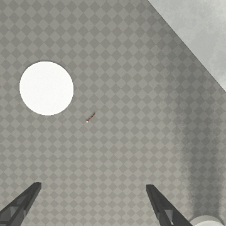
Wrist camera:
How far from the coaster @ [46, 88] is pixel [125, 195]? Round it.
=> about 0.28 m
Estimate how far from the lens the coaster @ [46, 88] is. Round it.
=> about 0.41 m
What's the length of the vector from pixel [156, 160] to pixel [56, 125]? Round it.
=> about 0.22 m
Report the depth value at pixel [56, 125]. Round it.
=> about 0.43 m
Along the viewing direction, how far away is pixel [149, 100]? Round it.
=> about 0.43 m
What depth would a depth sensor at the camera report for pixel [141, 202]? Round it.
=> about 0.48 m
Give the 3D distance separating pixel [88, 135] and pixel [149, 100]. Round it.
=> about 0.14 m
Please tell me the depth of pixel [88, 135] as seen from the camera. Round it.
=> about 0.44 m
